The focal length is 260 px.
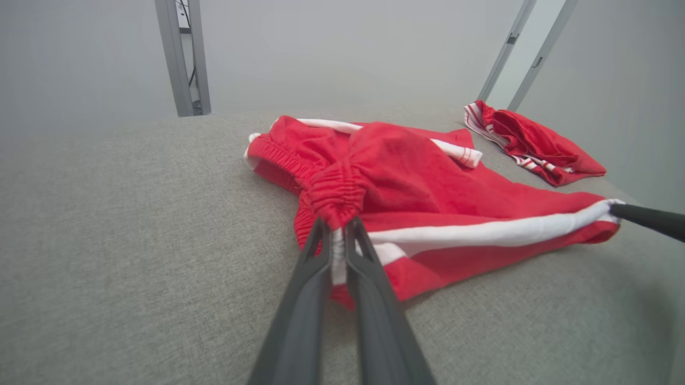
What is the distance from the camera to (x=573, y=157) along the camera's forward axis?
12.96 inches

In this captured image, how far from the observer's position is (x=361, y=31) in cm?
65.6

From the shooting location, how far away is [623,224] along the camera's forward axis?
0.297m

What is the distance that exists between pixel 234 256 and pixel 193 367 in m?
0.062

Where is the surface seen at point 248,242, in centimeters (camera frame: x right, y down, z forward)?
(-6.1, 2.5, 17.4)

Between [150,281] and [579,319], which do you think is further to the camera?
[579,319]

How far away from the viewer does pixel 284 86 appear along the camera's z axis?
2.144ft

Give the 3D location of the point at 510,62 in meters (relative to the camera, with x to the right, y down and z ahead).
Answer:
(0.616, -0.515, 0.934)

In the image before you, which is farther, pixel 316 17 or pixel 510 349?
pixel 316 17

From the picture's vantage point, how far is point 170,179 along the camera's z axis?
210mm

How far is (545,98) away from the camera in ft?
2.902

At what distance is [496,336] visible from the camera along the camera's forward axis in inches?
6.42

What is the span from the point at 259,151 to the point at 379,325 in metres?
0.168

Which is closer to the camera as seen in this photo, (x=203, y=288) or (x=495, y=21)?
(x=203, y=288)

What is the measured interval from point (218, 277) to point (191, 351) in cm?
4.0

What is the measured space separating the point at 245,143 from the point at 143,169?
94 mm

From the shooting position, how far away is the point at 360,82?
753 mm
